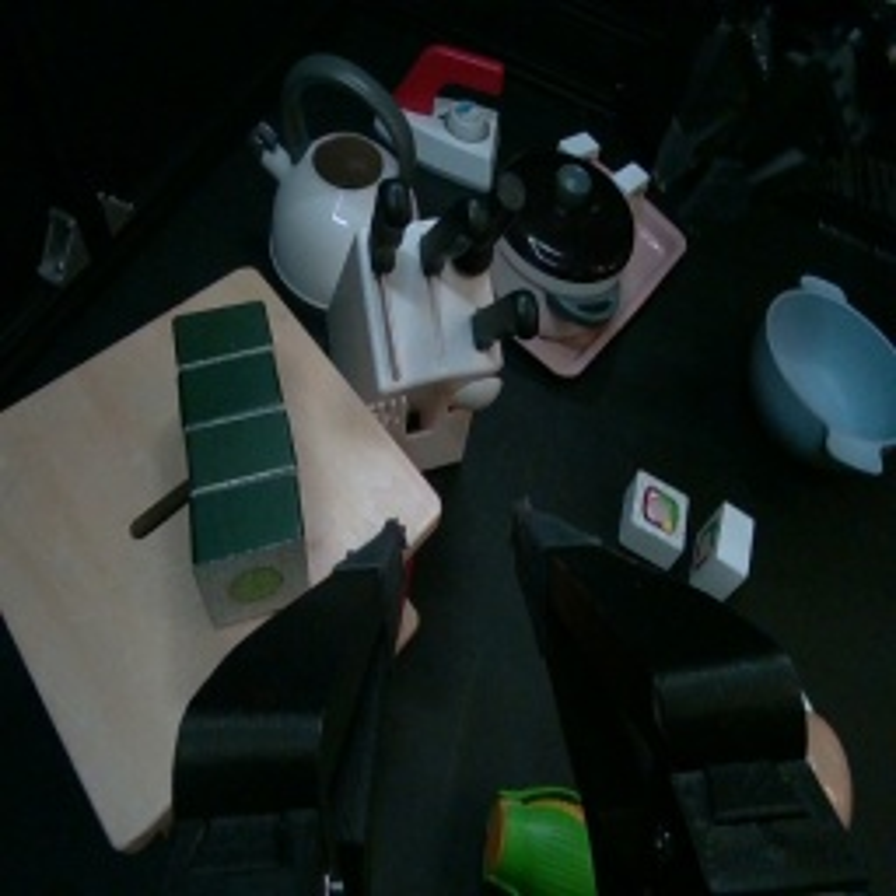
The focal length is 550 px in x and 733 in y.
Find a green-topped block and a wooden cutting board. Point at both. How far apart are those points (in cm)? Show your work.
Green-topped block: at (246, 456), depth: about 24.0 cm
Wooden cutting board: at (106, 526), depth: about 25.4 cm
Difference in the image plane: about 7.6 cm
Depth difference = 25.4 - 24.0 = 1.4 cm
Total distance = sqrt(difference in the image plane^2 + depth difference^2) = sqrt(7.6^2 + 1.4^2) = 7.7 cm
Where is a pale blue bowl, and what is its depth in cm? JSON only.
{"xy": [834, 365], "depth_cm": 50.0}
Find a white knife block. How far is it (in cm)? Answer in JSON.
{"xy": [428, 323], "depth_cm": 31.1}
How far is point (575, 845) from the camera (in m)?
0.27
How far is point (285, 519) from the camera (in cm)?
22.8
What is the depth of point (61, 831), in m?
0.29
